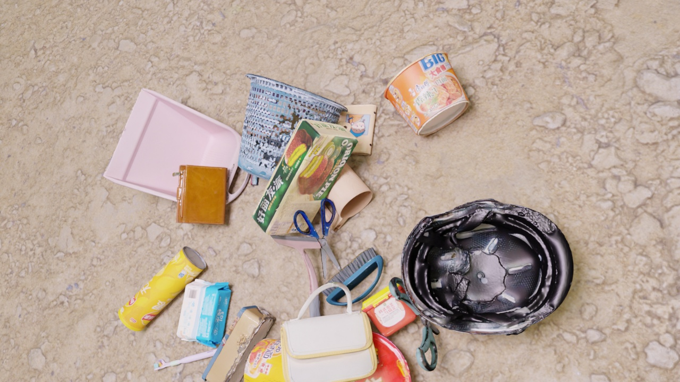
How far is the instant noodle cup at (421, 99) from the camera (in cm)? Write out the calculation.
Edge pixels: (385, 97), (449, 60)
True size across the line of sight ≈ 15.0 cm
Size in the image = √((449 - 385)² + (97 - 60)²) = 74 px
Focal length ≈ 490 px
Distance from the camera = focal length · true size / size in the image = 490 · 15.0 / 74 = 99.3 cm
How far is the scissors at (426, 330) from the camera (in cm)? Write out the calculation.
Edge pixels: (397, 277), (433, 370)
True size across the line of sight ≈ 17.7 cm
Size in the image = √((433 - 397)² + (370 - 277)²) = 100 px
Distance from the camera = focal length · true size / size in the image = 490 · 17.7 / 100 = 86.7 cm
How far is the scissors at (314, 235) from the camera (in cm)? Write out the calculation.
Edge pixels: (294, 214), (326, 278)
True size across the line of sight ≈ 14.5 cm
Size in the image = √((326 - 294)² + (278 - 214)²) = 72 px
Distance from the camera = focal length · true size / size in the image = 490 · 14.5 / 72 = 98.7 cm
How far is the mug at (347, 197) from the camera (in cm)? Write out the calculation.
Edge pixels: (330, 228), (372, 191)
True size across the line of sight ≈ 11.8 cm
Size in the image = √((372 - 330)² + (228 - 191)²) = 56 px
Distance from the camera = focal length · true size / size in the image = 490 · 11.8 / 56 = 103.2 cm
